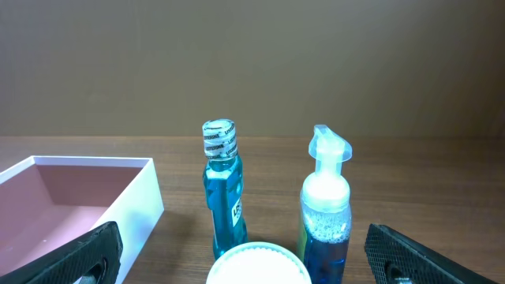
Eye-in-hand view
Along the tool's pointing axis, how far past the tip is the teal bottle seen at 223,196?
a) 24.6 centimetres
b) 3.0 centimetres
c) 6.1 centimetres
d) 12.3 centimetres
d
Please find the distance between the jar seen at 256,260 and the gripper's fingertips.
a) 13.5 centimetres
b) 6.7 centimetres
a
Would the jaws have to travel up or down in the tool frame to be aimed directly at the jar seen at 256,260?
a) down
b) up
a
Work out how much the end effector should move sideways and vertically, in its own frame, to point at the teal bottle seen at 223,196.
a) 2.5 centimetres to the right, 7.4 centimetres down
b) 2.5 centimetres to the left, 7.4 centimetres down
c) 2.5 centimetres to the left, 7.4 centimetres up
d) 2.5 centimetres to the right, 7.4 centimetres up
b
